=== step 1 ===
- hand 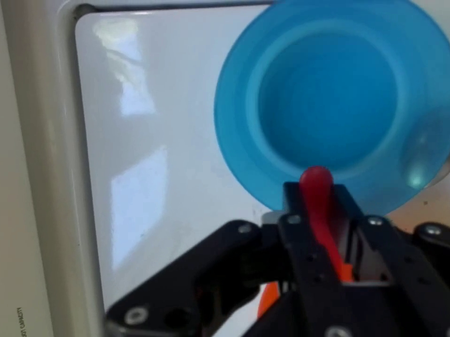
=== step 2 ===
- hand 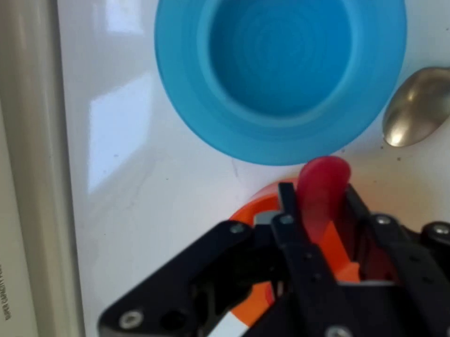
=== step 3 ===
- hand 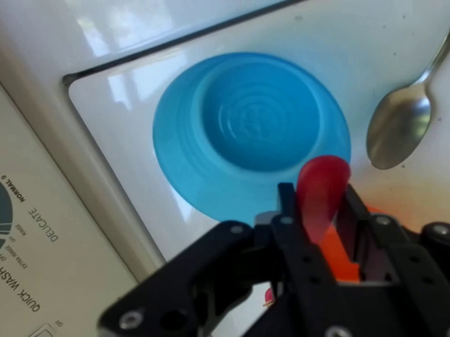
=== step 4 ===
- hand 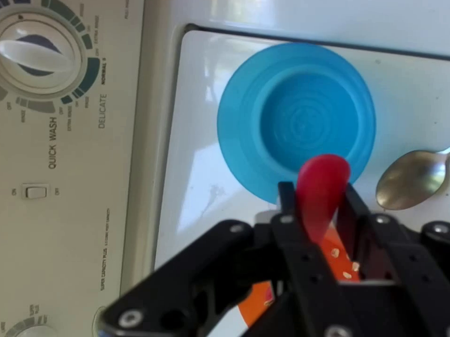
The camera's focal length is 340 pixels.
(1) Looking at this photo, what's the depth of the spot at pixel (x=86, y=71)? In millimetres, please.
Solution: About 313 mm.
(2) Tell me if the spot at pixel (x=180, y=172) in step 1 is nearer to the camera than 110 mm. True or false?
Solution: False.
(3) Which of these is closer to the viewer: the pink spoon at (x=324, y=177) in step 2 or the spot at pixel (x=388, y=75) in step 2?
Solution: The pink spoon at (x=324, y=177) in step 2 is closest.
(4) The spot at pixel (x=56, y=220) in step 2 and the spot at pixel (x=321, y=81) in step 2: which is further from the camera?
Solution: Farther: the spot at pixel (x=56, y=220) in step 2
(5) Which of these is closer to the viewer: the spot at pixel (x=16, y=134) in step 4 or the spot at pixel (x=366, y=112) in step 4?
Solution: The spot at pixel (x=366, y=112) in step 4 is closer to the camera.
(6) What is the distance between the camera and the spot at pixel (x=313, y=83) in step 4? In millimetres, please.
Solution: Around 269 mm.
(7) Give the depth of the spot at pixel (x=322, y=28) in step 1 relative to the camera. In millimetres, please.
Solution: Its depth is about 190 mm.
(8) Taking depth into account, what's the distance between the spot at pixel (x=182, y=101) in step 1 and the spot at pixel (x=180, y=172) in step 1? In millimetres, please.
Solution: About 48 mm apart.
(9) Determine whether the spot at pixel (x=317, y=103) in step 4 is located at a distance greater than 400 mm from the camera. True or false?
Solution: False.
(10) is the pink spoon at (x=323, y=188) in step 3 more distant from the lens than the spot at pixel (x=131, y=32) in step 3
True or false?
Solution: False.
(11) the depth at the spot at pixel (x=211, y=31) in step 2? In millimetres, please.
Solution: Looks like 198 mm.
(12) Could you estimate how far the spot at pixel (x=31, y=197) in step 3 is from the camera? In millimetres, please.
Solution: Roughly 277 mm from the viewpoint.
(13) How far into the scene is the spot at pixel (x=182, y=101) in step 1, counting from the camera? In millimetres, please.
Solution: About 229 mm.
